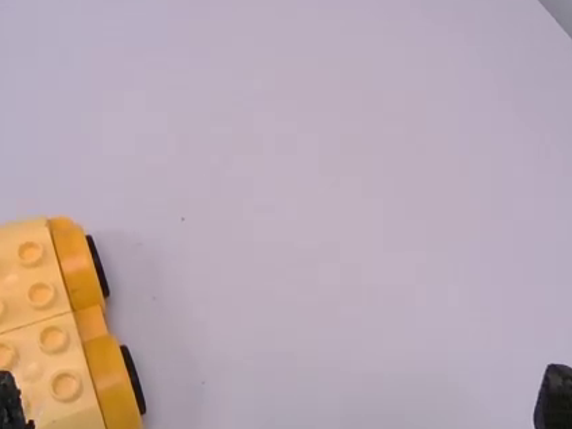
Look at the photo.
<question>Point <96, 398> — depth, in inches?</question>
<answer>~6.7 inches</answer>
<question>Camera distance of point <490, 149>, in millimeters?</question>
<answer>~316 millimeters</answer>
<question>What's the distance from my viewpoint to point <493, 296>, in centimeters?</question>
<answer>~26.6 centimeters</answer>
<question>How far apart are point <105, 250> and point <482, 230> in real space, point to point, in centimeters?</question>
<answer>~19.2 centimeters</answer>
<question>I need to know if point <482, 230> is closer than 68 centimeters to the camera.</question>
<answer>Yep</answer>
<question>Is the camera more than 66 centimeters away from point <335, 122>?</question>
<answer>Nope</answer>
